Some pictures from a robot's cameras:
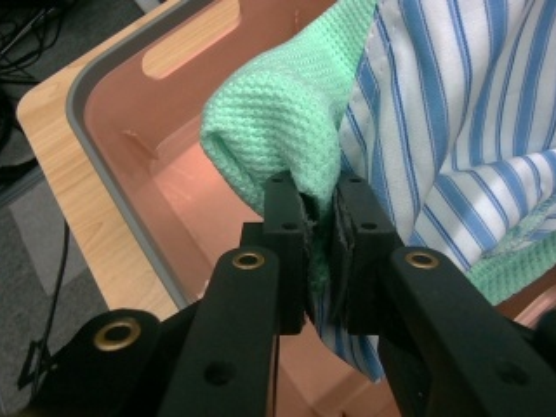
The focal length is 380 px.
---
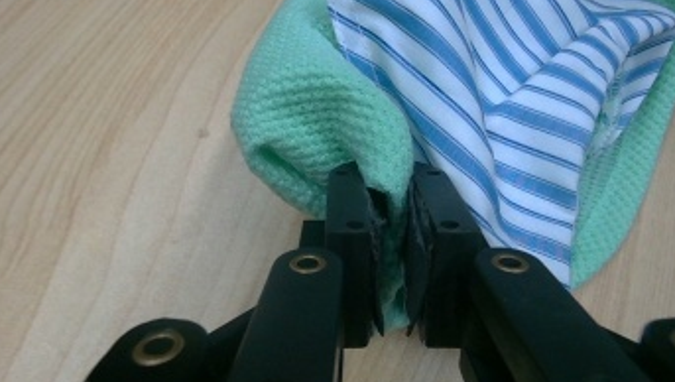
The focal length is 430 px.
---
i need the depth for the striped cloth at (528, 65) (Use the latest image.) Roughly 0.126 m.
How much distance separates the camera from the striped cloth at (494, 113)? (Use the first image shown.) Roughly 0.121 m.
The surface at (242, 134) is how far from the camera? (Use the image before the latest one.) Roughly 0.108 m.
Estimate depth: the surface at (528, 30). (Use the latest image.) Roughly 0.128 m.
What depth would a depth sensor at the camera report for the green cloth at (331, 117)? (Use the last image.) Roughly 0.102 m.
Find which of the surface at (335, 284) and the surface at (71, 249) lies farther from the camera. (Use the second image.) The surface at (71, 249).
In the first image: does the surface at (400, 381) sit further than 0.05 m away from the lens Yep.
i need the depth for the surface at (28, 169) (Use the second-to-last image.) Roughly 1.166 m.
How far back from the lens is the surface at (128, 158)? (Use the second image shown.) Roughly 0.152 m.
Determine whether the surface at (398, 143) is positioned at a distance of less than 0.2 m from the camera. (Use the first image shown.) Yep.
